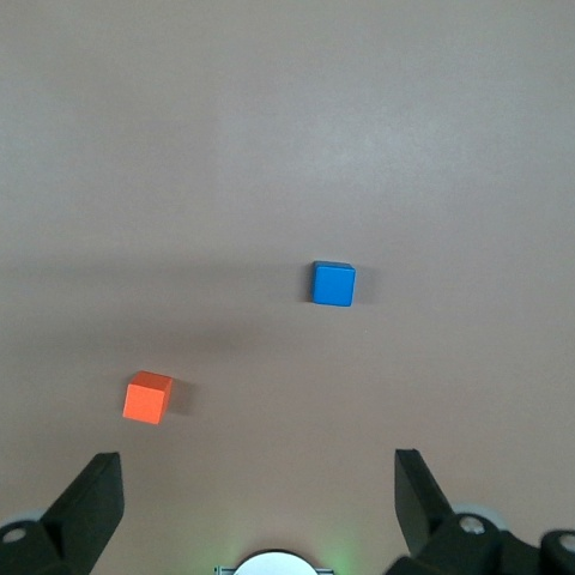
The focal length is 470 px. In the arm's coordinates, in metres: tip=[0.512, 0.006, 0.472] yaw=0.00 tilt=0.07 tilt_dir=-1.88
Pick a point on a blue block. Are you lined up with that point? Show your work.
Blue block: at (332, 278)
Where the gripper would land: (285, 267)
Offset right in the image: about 0.060 m
Offset up in the image: about -0.008 m
Image right, in the arm's axes = (cos(yaw), sin(yaw)) = (cos(0.00), sin(0.00)) = (1.000, 0.000)
Image up, in the arm's axes = (-sin(yaw), cos(yaw)) = (0.000, 1.000)
Move = offset right * image right + offset up * image up = 0.060 * (1.000, 0.000) + (-0.008) * (0.000, 1.000) = (0.060, -0.008) m
Goal = tip + move = (0.512, 0.006) + (0.060, -0.008) = (0.572, -0.002) m
Distance to move = sqrt(0.060^2 + (-0.008)^2) = 0.061 m
Lined up (within 0.02 m)? 0.061 >= 0.02, so no
